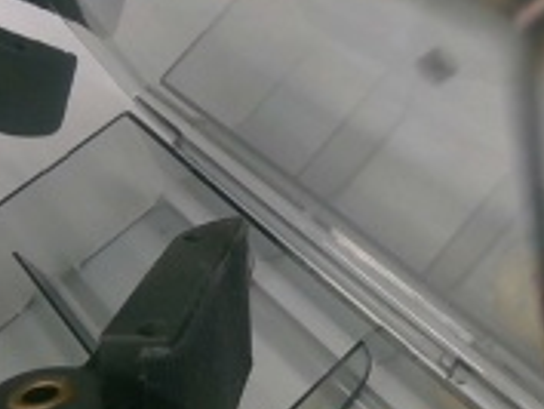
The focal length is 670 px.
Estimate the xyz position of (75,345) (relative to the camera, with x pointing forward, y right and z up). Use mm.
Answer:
(242, -68, -50)

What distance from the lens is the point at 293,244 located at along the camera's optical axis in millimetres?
196

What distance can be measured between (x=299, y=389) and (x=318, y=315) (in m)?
0.026

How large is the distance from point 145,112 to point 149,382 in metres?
0.181

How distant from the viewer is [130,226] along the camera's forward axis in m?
0.270

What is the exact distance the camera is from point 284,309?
0.746 ft

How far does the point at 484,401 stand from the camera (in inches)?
5.95

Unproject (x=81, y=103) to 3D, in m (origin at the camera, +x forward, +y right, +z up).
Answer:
(0.330, -0.089, 0.048)

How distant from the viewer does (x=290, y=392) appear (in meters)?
0.209

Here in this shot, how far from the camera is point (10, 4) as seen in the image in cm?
40.5

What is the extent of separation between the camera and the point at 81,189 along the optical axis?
0.246 metres

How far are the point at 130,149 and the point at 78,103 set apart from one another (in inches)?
3.76

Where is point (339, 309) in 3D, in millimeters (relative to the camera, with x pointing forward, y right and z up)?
(221, 23, -35)

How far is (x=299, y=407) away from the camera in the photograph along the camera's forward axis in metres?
0.181

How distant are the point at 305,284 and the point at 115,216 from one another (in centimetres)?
8.1

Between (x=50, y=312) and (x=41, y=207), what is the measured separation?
0.042m

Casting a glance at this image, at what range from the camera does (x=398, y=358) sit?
0.197 metres
